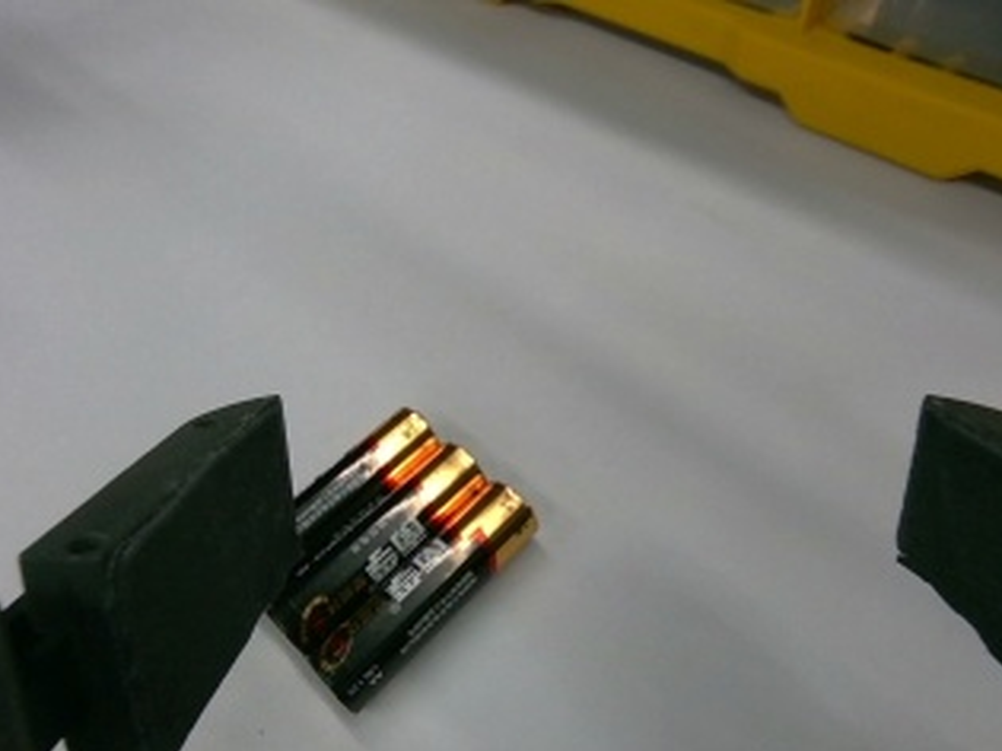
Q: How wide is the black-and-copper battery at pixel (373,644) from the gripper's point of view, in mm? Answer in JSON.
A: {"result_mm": 12}
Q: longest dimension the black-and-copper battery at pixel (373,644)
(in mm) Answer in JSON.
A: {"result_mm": 49}
